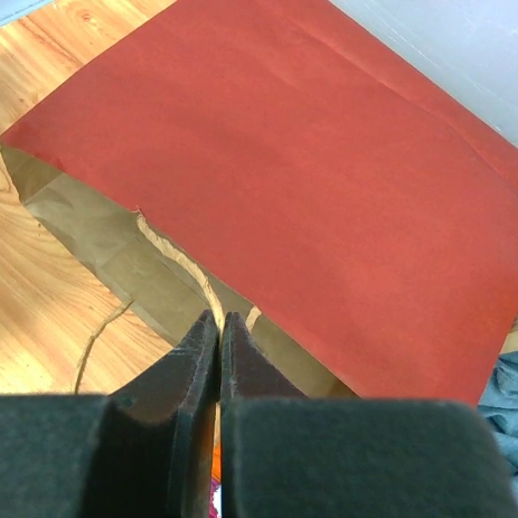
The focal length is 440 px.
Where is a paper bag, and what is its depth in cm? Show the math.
Position in the image: (311, 168)
Opposite edges: (99, 55), (494, 362)
Size in pixels = √((494 − 99)² + (362 − 55)²) = 500 px
True size ≈ 31.6 cm
Depth = focal length × true size ÷ size in pixels = 440 × 31.6 ÷ 500 = 27.8 cm
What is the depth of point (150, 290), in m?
0.366
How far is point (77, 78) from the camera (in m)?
0.275
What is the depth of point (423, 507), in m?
0.029
